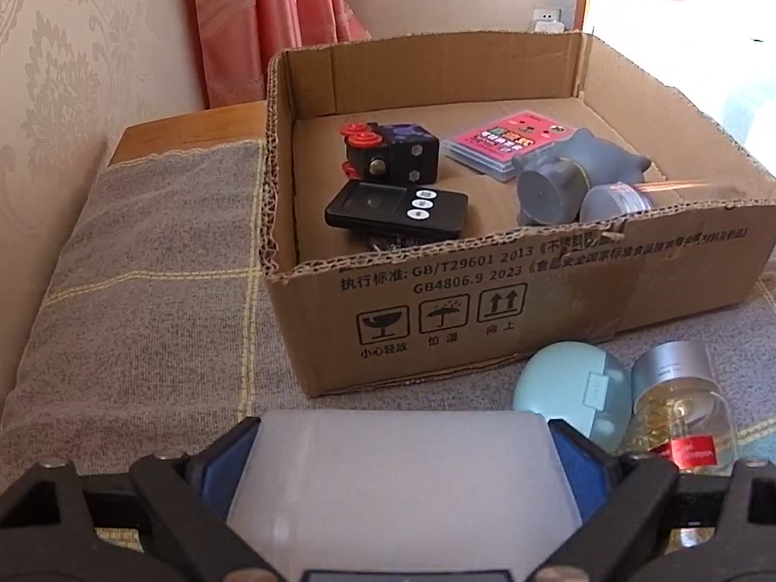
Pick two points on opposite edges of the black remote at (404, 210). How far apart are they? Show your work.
Actual size: about 6.8 cm
Endpoints: (332, 201), (464, 219)
Apparent size = sqrt((464 - 332)^2 + (219 - 201)^2) = 133 px
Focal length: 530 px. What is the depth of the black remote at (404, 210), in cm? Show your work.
Distance = focal length * actual size / apparent size = 530 * 6.8 / 133 = 27.1 cm
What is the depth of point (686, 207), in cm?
19.6
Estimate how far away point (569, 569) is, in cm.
6.2
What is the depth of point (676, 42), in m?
0.92
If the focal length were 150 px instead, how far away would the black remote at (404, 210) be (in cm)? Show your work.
Distance = focal length * actual size / apparent size = 150 * 6.8 / 133 = 7.7 cm
